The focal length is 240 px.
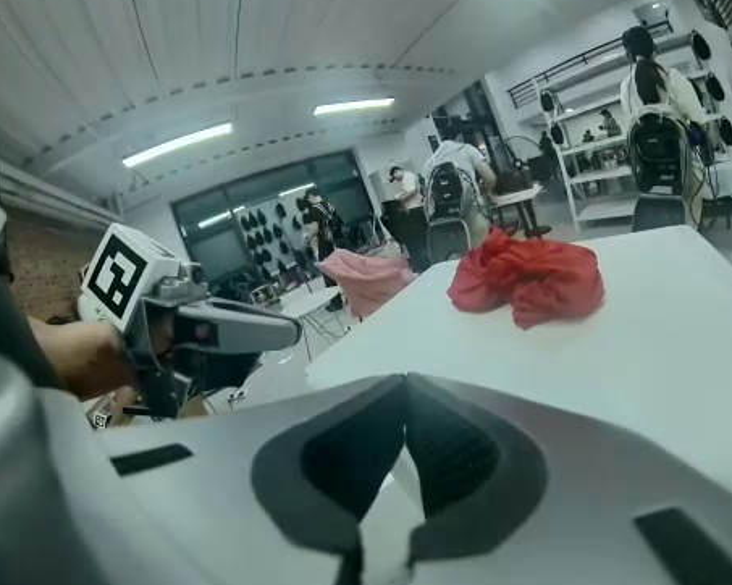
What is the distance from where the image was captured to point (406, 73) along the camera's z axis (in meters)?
2.572

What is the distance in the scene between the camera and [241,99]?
6.379 ft

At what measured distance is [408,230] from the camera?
236.4 cm

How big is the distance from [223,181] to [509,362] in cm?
488.4

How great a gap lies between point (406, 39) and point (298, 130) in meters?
2.318

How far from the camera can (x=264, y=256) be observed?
4.295 meters

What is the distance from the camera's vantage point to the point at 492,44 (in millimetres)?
2035

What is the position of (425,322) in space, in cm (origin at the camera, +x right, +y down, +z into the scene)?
(13.0, 6.8, 52.8)

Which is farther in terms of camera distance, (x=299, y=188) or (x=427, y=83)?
(x=299, y=188)

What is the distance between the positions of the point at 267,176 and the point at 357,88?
2325mm

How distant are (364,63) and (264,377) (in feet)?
12.255

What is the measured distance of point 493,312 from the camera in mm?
430

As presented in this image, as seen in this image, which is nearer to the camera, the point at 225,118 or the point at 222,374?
the point at 222,374

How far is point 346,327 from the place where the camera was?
2850 millimetres

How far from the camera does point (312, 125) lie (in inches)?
139.69

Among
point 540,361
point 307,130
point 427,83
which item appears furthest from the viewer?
point 307,130

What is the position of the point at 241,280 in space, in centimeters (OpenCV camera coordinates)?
(-219.5, -17.1, 417.0)

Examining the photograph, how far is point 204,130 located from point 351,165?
10.776 ft

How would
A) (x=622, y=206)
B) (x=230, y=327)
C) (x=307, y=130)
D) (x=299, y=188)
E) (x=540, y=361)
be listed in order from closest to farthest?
(x=230, y=327), (x=540, y=361), (x=622, y=206), (x=307, y=130), (x=299, y=188)

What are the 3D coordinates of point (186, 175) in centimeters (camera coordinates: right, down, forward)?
(-300.7, -177.8, 332.8)

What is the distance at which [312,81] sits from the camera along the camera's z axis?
2.126 metres

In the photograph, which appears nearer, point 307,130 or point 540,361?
point 540,361

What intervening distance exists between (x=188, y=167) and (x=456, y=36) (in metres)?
4.364
